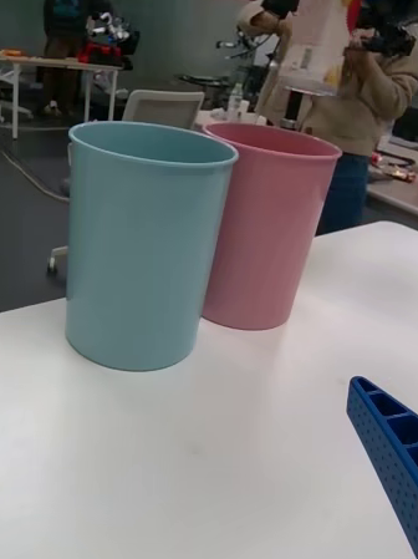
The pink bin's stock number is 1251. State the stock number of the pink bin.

1251

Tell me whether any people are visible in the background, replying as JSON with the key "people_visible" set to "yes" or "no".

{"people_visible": "yes"}

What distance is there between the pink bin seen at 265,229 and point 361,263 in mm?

about 394 millimetres

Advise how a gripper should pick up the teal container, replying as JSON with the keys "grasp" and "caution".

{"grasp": "Pinch the wall at the rim, with one finger inside and one outside, on the side away from the neighbouring container, then lift straight up.", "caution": "Use moderate force so the thin wall doesn't bend, and avoid knocking the container beside it."}

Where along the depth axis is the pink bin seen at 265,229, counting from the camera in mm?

about 509 millimetres

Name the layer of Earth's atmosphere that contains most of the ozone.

The stratosphere

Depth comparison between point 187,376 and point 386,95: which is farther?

point 386,95

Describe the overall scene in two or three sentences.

Two open, tapered bins, one light teal and one pink, stand next to each other on a white table. A blue gripper finger with cut-out slots reaches in from the lower right. Behind them is a workspace with a chair, other tables, equipment and people.

